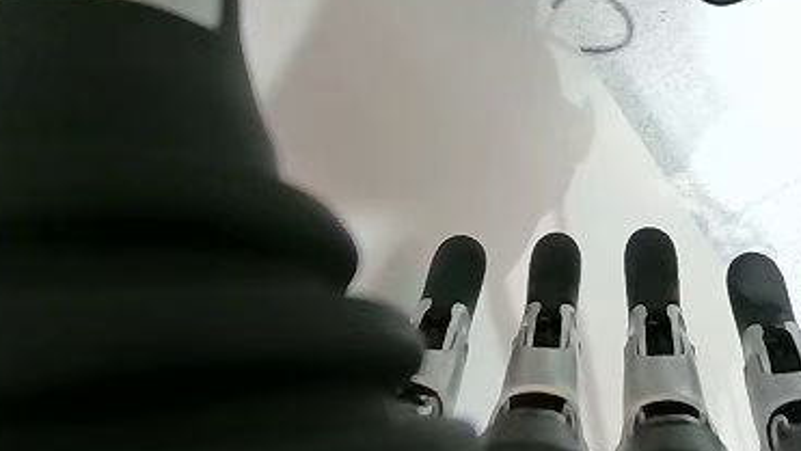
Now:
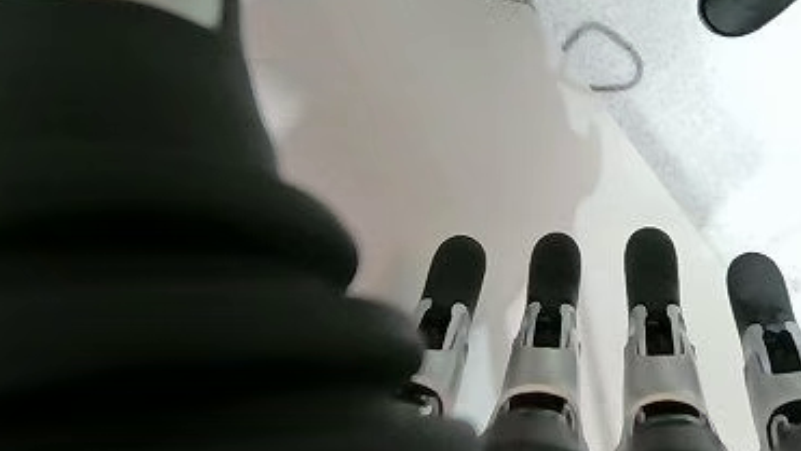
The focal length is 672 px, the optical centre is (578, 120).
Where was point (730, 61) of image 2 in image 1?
[716, 28]
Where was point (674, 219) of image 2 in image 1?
[651, 177]
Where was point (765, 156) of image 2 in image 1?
[743, 123]
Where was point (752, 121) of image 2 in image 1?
[733, 89]
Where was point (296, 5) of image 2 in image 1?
out of view
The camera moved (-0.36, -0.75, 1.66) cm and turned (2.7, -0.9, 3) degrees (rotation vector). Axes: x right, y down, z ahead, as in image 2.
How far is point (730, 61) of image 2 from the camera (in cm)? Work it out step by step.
Match in image 1: (716, 28)
Lens distortion: small
With the camera's turn undone = (716, 28) rotated by (-2.7, 0.9, -3) degrees = (722, 52)
Disparity in y = 52 - 61 = -9 px, too small to triangulate
Depth by eye ~ 57.9 cm
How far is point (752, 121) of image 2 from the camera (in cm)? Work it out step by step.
Match in image 1: (733, 89)
Lens distortion: small
With the camera's turn undone = (733, 89) rotated by (-2.7, 0.9, -3) degrees = (743, 112)
Disparity in x = 743 - 752 = -9 px, too small to triangulate
Depth by eye ~ 58.3 cm
